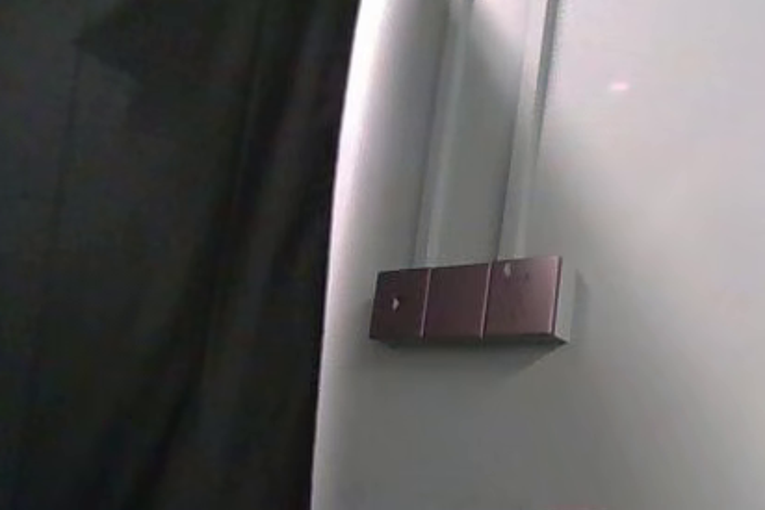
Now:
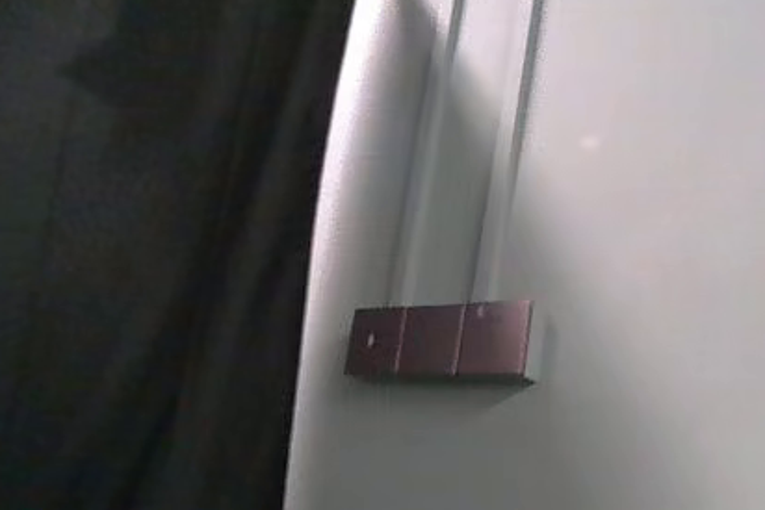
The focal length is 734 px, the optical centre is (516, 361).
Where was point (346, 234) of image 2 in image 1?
[367, 195]
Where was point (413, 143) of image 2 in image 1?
[433, 98]
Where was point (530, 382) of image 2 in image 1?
[560, 342]
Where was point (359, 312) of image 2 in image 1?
[382, 275]
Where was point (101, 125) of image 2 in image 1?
[110, 87]
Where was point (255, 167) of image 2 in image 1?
[271, 128]
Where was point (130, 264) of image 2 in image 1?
[147, 231]
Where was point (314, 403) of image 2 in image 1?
[340, 370]
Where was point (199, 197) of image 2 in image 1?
[215, 160]
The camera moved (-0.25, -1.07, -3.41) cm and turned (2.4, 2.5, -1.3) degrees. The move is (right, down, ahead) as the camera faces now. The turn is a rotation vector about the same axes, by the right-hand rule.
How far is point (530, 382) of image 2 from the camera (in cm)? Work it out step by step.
Same point in image 1: (560, 342)
Lens distortion: small
Without the rotation = (560, 342) rotated by (-2.4, -2.5, 1.3) degrees = (528, 373)
Disparity in y = 373 - 382 = -9 px, too small to triangulate
Estimated depth ~ 82.4 cm
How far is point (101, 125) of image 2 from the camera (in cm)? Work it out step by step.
Same point in image 1: (110, 87)
Lens distortion: small
Without the rotation = (110, 87) rotated by (-2.4, -2.5, 1.3) degrees = (80, 106)
Disparity in x = 80 - 101 = -21 px
Pixels from centre = 80 - 516 = -436 px
Depth = (focal length * move right - pixels from centre * move ahead) / disparity = (734 * (-0.25) - (-436) * (-3.41)) / (-21) = (-183.5 - 1486.76) / (-21) = -1670.26 / (-21) = 79.5 cm
